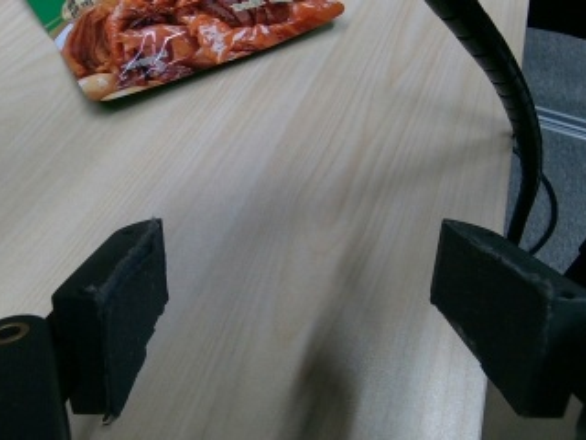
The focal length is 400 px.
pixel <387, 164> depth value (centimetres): 18.8
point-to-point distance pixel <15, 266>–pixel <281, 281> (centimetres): 10.3
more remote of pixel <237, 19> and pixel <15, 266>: pixel <237, 19>
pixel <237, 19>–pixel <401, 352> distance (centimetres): 19.8
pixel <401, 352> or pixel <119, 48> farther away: pixel <119, 48>
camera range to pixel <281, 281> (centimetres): 15.2
